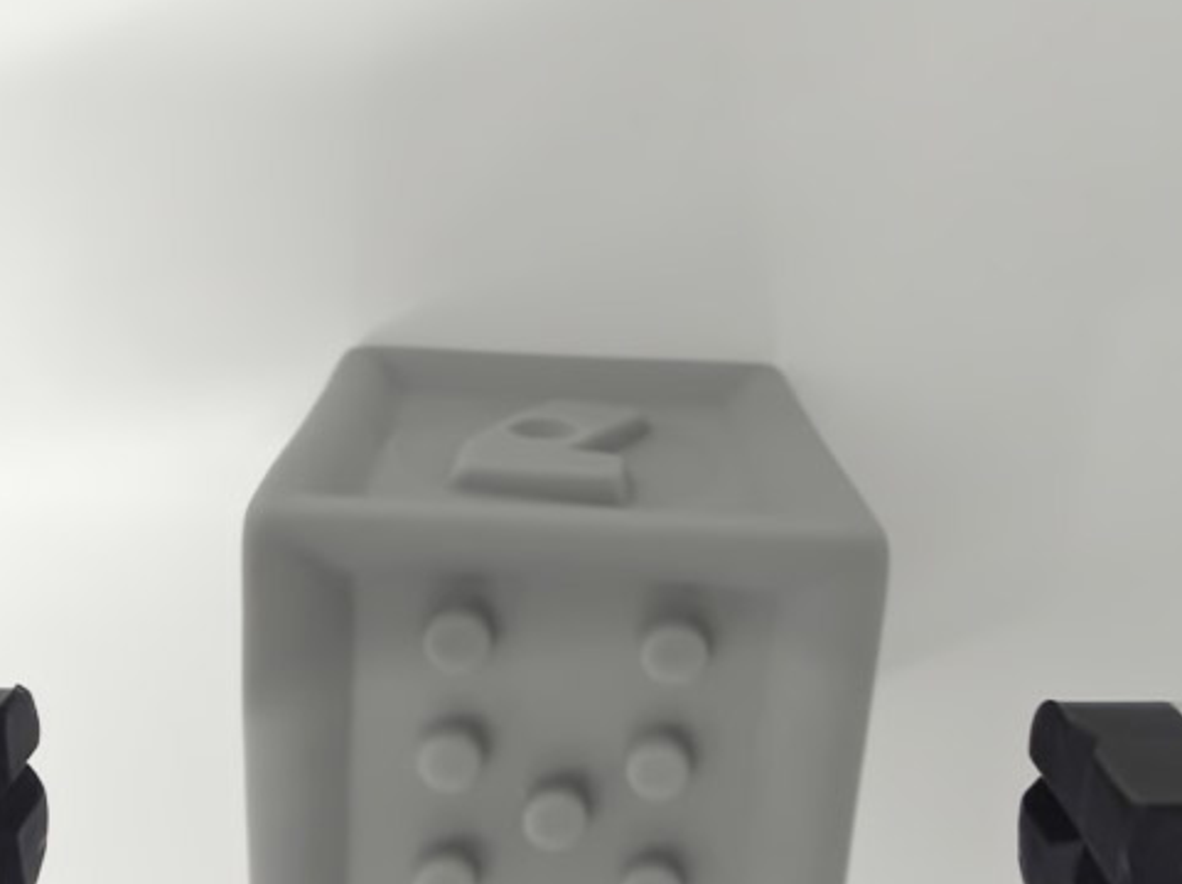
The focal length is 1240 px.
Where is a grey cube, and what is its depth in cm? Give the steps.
Position in the image: (568, 691)
Opposite edges: (244, 663), (876, 663)
Apparent size = 876 - 244 = 632 px
Physical size ≈ 5.6 cm
Distance from the camera = focal length * physical size / apparent size = 1240 * 5.6 / 632 = 11.0 cm
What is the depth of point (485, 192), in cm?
14.9
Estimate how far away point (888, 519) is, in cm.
16.1
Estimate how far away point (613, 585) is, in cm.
11.0
